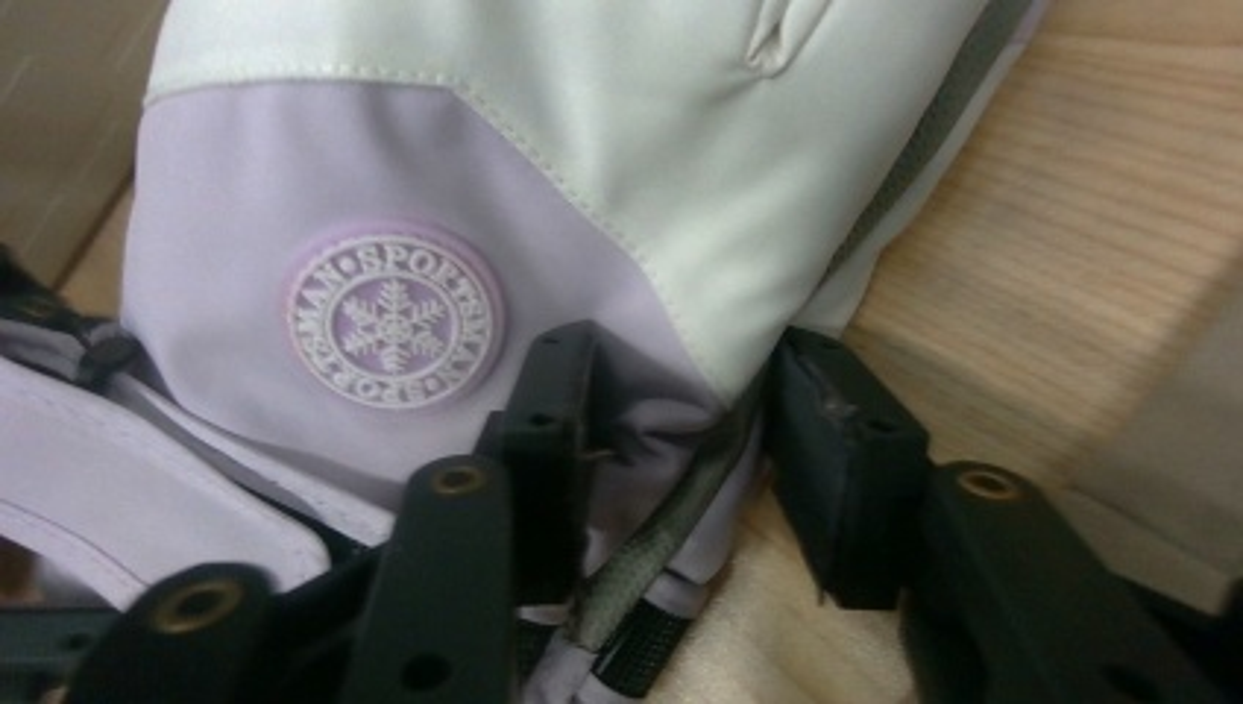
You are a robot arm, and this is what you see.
How far from the camera would you say the round snowflake badge is? Answer: 103 mm
I'm wondering whether the round snowflake badge is less wide than 70 mm. Answer: yes
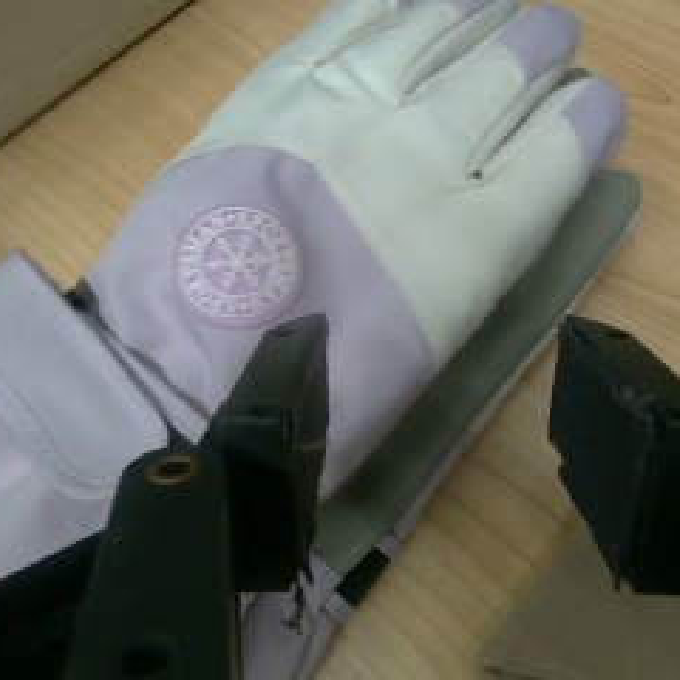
How far from the camera would you say the round snowflake badge is? Answer: 141 mm
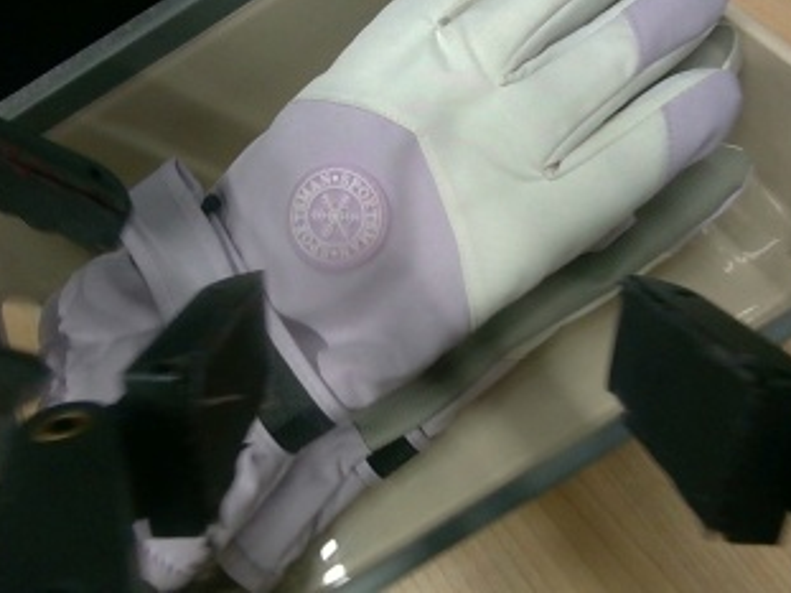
How far from the camera would you say the round embossed badge is? Answer: 160 mm
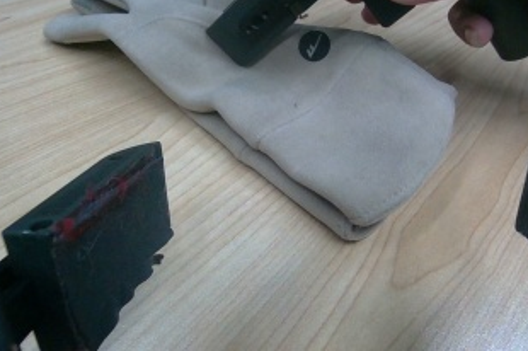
How far from the camera would you say the small round logo is? Answer: 170 mm
